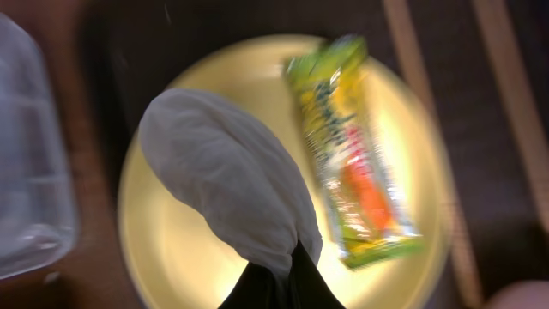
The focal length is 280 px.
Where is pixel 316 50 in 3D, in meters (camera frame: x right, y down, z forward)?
(0.023, -0.060, 0.159)

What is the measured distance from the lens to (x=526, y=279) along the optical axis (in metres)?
0.19

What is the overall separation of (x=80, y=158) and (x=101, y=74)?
49 millimetres

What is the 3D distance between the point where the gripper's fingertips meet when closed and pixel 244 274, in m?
0.03

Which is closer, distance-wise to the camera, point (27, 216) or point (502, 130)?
point (27, 216)

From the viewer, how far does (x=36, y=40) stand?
0.506 feet

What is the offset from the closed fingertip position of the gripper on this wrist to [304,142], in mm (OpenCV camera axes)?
(18, -41, 74)

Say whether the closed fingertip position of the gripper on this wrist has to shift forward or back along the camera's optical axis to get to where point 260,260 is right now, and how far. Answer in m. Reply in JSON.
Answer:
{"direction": "back", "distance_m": 0.020}

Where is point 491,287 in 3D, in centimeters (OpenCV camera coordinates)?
(14.6, 9.0, 18.7)

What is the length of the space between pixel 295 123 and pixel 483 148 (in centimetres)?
13.6

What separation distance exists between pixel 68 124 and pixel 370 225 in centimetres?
18.4

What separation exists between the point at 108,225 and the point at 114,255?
0.056 feet

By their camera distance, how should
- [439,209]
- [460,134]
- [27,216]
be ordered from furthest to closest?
[460,134]
[439,209]
[27,216]

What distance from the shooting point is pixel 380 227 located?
170 mm

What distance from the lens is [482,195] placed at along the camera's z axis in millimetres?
191

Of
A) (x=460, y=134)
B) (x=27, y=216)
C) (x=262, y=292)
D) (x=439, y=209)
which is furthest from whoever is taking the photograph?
(x=460, y=134)

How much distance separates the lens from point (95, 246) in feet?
0.51

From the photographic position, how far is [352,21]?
0.18 m

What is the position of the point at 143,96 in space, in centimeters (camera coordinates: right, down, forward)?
(-7.7, -3.4, 16.2)

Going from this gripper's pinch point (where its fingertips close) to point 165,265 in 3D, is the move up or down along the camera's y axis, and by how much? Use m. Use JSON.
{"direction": "down", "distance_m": 0.027}

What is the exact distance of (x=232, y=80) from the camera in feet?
0.52

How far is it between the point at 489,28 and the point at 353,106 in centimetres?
13.2

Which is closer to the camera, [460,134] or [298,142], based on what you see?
[298,142]

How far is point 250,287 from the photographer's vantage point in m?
0.06

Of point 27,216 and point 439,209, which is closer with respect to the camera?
point 27,216

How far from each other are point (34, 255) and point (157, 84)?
0.11 metres

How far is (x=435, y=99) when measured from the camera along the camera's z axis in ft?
0.62
